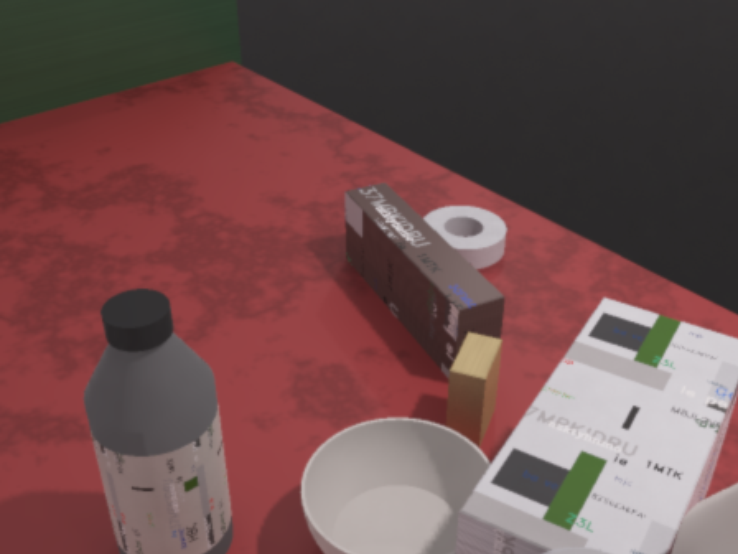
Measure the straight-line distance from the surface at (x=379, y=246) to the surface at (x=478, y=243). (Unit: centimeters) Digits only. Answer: 9
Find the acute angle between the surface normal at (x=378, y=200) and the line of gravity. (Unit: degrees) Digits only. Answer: 0
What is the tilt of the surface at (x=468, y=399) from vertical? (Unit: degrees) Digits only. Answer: 0
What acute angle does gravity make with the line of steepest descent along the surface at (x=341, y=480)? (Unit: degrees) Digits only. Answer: 27
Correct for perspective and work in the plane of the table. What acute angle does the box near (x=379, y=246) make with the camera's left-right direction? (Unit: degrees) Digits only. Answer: 64
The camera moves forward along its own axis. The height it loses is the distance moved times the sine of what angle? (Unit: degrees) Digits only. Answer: 34
